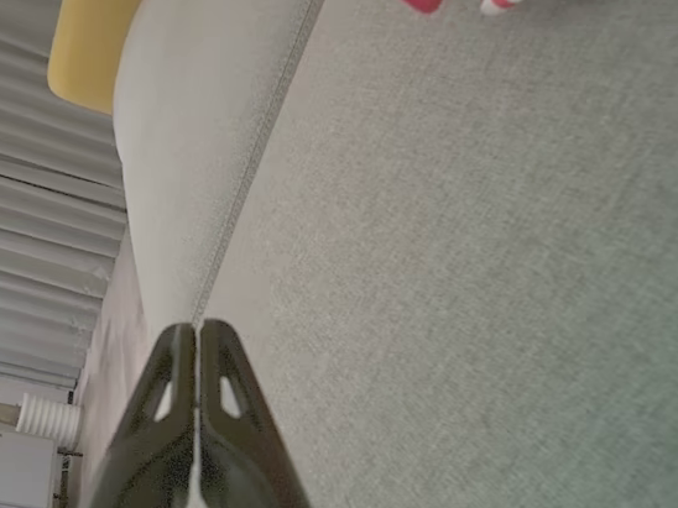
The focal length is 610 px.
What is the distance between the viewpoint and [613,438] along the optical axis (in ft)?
0.482

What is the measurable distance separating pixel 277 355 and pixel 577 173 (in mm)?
156

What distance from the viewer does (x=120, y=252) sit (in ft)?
12.129

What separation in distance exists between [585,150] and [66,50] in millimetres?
2841

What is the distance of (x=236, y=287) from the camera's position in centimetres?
37.0

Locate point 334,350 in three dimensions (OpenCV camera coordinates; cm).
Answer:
(-0.2, 3.8, 24.3)

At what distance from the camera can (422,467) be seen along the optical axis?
0.188 m

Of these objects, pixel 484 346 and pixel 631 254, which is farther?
pixel 484 346

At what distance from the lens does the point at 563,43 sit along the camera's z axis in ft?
0.626

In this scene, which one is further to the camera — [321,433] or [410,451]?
[321,433]

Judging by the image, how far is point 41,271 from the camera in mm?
3664

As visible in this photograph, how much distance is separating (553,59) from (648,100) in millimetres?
36

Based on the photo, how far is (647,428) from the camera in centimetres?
14.2

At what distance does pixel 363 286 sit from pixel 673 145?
111 mm

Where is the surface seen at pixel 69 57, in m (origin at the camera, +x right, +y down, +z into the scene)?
(-1.178, -0.883, 2.576)

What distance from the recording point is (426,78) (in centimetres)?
24.4

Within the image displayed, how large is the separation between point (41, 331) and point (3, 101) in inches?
59.67

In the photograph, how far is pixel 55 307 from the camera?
148.42 inches

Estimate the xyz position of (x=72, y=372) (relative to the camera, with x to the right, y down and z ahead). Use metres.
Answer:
(-1.836, 0.829, 3.954)

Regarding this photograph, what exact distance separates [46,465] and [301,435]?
3.112 m

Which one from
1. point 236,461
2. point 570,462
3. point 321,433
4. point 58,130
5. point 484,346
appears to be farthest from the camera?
point 58,130

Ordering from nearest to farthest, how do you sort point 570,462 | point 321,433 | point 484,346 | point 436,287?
point 570,462 < point 484,346 < point 436,287 < point 321,433

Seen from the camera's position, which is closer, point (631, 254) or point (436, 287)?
point (631, 254)
